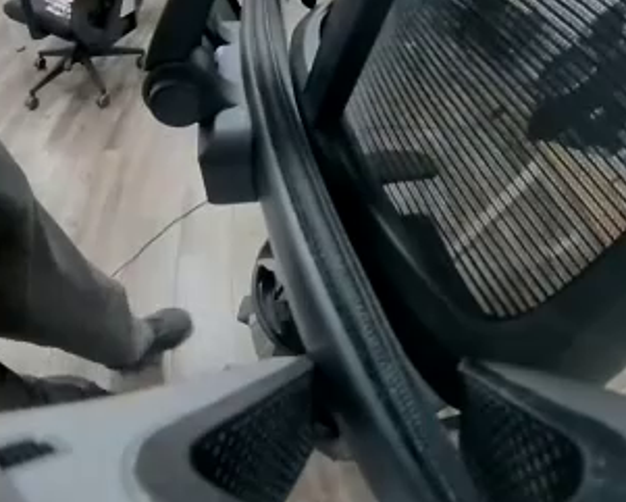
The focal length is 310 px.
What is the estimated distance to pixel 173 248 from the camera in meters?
1.162

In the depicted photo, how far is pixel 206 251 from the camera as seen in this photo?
1188mm

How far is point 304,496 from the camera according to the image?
85.7 centimetres

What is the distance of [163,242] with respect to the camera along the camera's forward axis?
1.161m

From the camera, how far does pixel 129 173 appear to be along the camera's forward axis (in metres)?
1.248

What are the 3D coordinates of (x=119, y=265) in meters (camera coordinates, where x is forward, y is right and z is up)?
(1.081, -0.684, -0.063)

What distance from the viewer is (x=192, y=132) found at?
1.415m

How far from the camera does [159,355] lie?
99.8 centimetres

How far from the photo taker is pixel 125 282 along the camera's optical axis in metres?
1.062

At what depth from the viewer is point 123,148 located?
1.290 metres

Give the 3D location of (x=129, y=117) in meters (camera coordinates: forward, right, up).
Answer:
(1.374, -0.897, 0.595)
